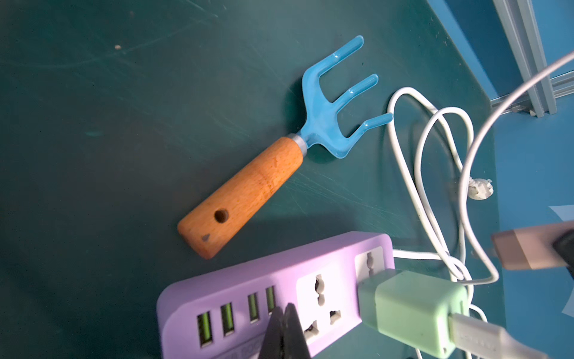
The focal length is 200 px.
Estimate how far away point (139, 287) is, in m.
0.092
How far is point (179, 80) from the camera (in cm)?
10.6
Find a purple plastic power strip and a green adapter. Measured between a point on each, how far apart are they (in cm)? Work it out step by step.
Purple plastic power strip: pixel (196, 296), depth ~ 8.3 cm
Green adapter: pixel (407, 302), depth ~ 10.4 cm
Offset across the image ~ 10.1 cm
Depth offset = 10.4 - 8.3 = 2.1 cm
Distance = sqrt(offset across the image**2 + depth offset**2) = sqrt(10.1**2 + 2.1**2) = 10.3 cm
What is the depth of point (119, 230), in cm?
9.0
